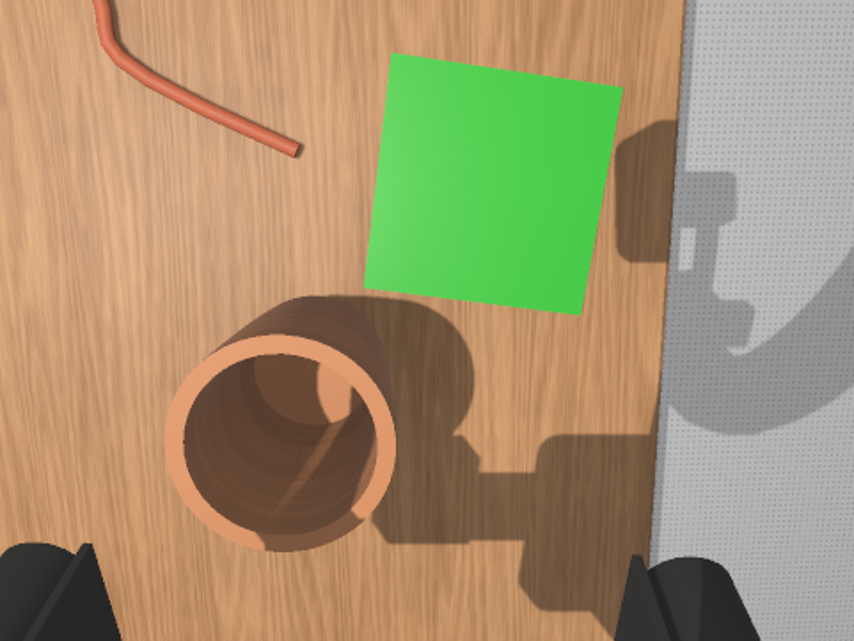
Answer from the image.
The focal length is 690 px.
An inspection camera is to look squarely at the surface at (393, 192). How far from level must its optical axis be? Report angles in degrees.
90 deg
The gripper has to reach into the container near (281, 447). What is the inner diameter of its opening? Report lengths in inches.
2 in
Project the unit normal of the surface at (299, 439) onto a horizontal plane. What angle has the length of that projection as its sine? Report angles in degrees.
87 deg
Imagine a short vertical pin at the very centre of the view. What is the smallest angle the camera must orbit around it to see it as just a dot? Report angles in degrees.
11 deg
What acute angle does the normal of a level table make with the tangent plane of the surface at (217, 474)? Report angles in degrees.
1 deg
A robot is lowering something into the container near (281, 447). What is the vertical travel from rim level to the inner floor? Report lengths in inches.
3 in
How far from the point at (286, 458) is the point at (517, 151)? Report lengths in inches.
5 in
